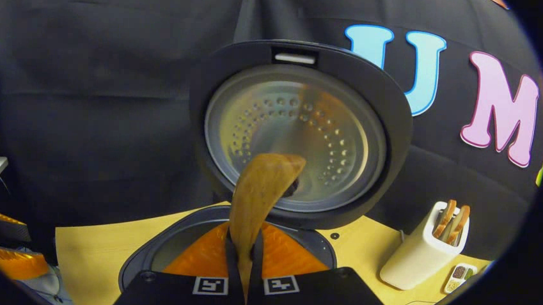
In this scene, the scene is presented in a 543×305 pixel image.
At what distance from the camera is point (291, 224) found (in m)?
0.27

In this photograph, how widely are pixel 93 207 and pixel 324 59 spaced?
1153mm

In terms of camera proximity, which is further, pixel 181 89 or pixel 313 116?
pixel 181 89

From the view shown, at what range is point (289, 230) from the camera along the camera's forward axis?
0.900 feet

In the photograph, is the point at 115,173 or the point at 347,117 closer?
the point at 347,117

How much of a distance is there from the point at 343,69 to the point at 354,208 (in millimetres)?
174

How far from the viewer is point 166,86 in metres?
0.76

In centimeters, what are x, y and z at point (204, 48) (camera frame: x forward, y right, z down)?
(70.6, -26.1, -47.6)

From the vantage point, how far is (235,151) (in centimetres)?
26.2

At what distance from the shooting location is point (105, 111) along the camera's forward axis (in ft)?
2.02

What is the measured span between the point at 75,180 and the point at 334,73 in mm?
1057

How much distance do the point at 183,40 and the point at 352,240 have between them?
1031 mm

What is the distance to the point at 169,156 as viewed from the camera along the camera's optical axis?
0.91 metres

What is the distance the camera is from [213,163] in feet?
0.91

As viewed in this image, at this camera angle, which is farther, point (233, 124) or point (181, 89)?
point (181, 89)

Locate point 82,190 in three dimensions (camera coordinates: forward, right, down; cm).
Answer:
(63.9, -86.2, 24.5)

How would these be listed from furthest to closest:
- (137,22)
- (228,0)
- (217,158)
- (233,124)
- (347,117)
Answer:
(228,0) > (137,22) > (217,158) > (233,124) > (347,117)

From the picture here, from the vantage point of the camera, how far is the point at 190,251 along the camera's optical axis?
0.09m

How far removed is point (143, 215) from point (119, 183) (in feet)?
0.90

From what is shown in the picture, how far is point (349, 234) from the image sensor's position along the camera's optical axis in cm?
50.5

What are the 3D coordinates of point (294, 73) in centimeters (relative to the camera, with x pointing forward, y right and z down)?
(16.1, 2.1, -7.5)

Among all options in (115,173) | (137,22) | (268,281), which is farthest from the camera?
(115,173)

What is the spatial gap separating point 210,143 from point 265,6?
77.4 centimetres
